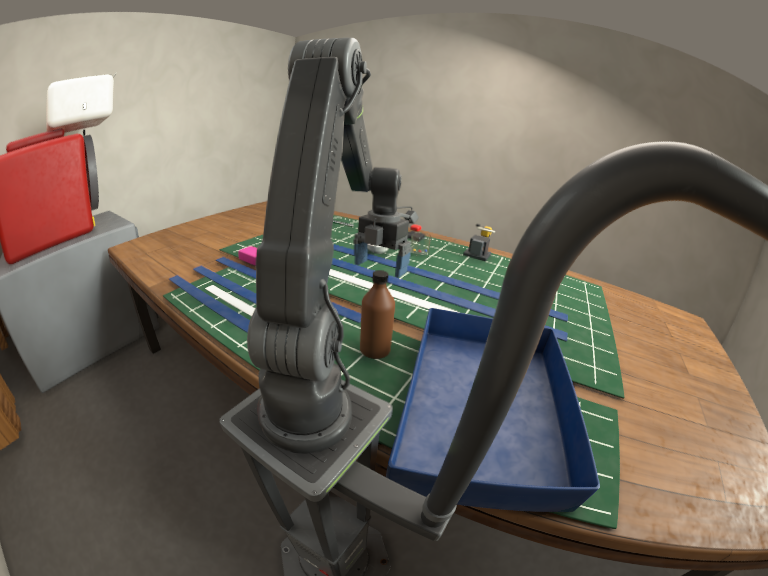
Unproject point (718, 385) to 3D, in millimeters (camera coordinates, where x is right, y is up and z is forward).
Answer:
(1242, -362, 641)

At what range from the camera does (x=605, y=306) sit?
112.3 centimetres

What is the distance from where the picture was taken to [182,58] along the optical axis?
7.437 ft

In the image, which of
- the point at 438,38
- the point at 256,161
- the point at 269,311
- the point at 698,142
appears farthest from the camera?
the point at 256,161

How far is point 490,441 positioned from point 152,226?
148.18 inches

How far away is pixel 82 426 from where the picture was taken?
103.2 centimetres

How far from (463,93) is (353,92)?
3.160 meters

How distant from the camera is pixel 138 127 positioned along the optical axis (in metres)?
2.216

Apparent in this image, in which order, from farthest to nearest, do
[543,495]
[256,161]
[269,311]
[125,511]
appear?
[256,161] → [125,511] → [543,495] → [269,311]

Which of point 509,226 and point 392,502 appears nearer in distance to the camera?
point 392,502

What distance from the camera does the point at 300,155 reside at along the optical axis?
276mm

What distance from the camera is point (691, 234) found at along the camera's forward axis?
78.87 inches

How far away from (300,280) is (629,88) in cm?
340.9

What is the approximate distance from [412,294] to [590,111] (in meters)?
2.733

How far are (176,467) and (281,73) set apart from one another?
4.554 m

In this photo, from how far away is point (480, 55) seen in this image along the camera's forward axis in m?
2.486

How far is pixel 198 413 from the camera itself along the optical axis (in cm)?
135.3

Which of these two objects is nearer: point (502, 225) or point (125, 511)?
point (125, 511)

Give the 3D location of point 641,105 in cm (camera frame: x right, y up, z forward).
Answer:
(240.9, 170.7, 187.1)

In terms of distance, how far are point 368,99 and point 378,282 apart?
11.298 feet

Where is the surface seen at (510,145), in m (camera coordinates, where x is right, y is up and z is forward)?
(1.265, 1.425, 2.742)

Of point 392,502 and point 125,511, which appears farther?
point 125,511

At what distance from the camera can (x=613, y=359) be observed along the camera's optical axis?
2.617ft
